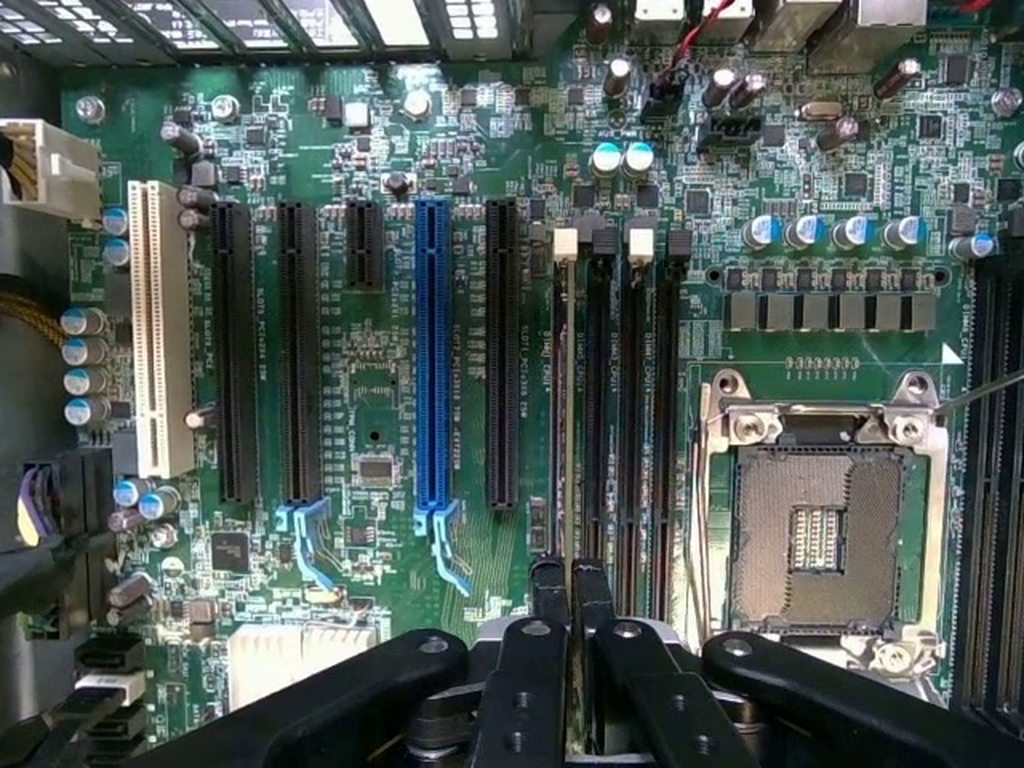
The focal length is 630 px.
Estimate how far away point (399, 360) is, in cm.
19.3
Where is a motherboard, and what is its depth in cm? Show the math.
Location: (445, 324)
Edges: (71, 392), (972, 346)
Apparent size = √((972 - 71)² + (392 - 346)²) = 902 px
Real size ≈ 27.2 cm
Depth = focal length · real size / apparent size = 630 · 27.2 / 902 = 19.0 cm
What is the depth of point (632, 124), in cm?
18.5
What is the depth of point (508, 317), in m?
0.186
